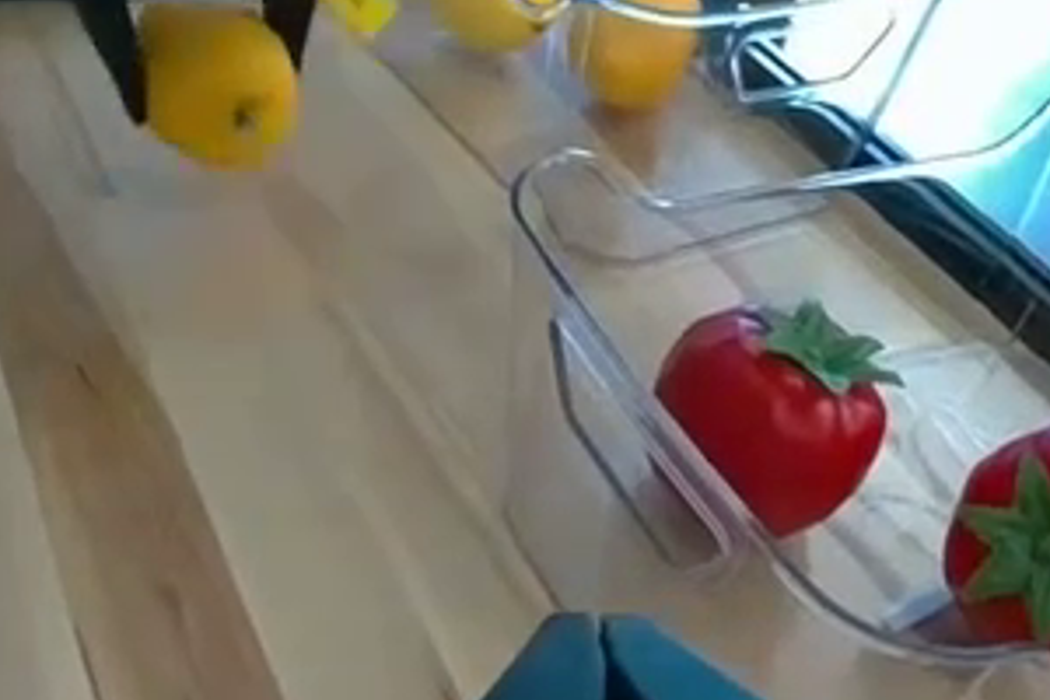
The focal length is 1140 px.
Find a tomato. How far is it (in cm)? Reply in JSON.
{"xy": [771, 379], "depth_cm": 31.3}
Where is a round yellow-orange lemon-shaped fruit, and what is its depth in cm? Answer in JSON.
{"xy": [491, 22], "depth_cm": 53.9}
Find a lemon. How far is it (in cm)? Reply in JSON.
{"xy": [621, 50], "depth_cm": 50.7}
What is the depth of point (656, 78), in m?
0.517
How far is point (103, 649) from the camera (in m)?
0.298
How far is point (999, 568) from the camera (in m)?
0.298
